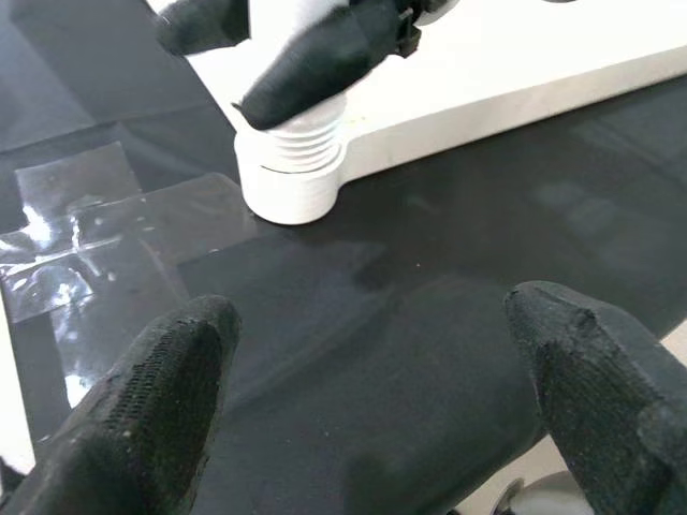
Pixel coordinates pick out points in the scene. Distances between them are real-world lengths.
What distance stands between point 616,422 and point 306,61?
0.396ft

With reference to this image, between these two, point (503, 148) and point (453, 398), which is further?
point (503, 148)

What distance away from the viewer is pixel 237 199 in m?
0.258

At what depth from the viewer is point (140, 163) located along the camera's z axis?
0.861 feet

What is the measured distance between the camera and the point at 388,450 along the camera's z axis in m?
0.193

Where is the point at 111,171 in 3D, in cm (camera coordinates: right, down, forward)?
(-13.8, -5.3, 25.7)

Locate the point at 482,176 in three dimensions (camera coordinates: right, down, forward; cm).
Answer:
(9.4, -5.8, 29.9)

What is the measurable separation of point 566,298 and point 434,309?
6.07 inches

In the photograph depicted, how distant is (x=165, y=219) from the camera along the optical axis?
242mm

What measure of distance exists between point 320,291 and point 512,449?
121 millimetres

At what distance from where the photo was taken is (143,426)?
0.203 feet

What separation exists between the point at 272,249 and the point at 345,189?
0.215ft

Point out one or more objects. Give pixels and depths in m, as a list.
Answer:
- corner socket (290, 177): 0.223 m

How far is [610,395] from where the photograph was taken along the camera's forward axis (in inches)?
2.64

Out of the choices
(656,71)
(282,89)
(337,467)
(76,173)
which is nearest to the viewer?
(282,89)

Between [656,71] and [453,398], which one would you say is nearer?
[453,398]

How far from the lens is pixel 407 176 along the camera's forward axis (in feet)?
0.947

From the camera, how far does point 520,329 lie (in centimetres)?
9.5
